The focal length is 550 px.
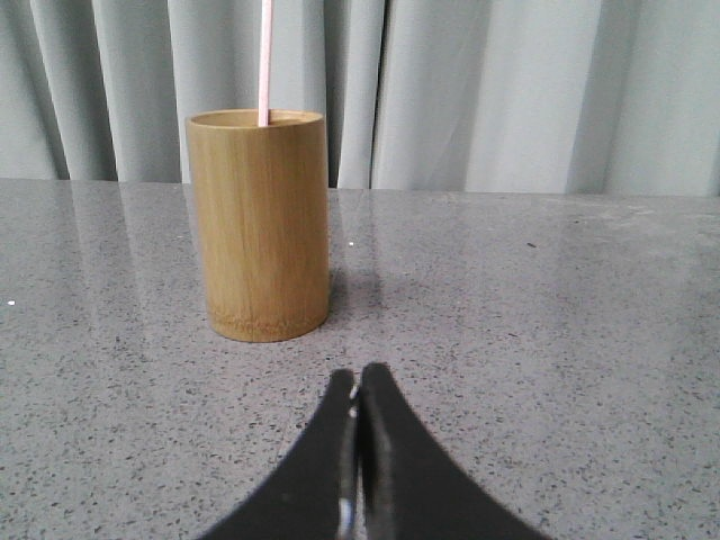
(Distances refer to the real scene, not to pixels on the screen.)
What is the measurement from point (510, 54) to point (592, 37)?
8.8 cm

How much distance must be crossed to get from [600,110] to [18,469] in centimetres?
65.1

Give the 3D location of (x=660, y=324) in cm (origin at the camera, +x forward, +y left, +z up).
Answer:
(35.9, -19.6, -4.3)

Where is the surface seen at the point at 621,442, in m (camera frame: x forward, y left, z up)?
(0.254, -0.120, -0.084)

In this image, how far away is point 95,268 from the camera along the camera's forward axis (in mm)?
444

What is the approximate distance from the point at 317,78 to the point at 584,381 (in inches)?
18.73

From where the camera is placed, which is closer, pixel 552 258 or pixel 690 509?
pixel 690 509

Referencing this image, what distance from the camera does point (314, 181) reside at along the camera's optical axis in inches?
12.47

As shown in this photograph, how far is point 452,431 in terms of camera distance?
0.26m

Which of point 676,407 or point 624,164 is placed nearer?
point 676,407

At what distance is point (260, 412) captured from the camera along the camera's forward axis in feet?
0.90

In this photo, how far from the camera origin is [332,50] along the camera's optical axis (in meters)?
0.66

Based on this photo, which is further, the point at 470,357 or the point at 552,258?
the point at 552,258

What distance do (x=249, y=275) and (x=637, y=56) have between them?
0.56 meters

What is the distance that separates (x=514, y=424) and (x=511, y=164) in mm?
477

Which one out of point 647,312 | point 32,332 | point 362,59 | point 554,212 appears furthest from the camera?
point 362,59

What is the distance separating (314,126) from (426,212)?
0.30 meters

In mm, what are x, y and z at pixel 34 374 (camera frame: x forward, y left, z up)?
(303, 175, -64)

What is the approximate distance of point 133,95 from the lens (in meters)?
0.69

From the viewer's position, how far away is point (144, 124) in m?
0.71

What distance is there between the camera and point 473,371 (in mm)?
307

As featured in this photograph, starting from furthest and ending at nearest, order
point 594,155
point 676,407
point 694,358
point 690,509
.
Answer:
point 594,155
point 694,358
point 676,407
point 690,509

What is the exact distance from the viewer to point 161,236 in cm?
51.5
